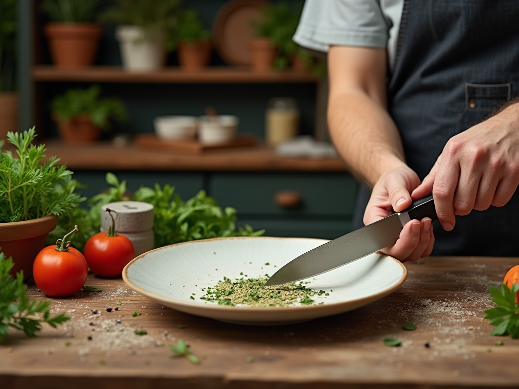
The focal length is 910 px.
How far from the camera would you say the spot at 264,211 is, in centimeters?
228.7 cm
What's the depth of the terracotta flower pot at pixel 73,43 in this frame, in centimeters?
246.5 cm
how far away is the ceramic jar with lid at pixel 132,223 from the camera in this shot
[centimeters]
116.3 cm
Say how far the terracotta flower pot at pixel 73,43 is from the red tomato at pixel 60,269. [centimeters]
153.6 cm
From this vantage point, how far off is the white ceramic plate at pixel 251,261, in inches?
45.7 in
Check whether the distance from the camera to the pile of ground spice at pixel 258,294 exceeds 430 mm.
yes
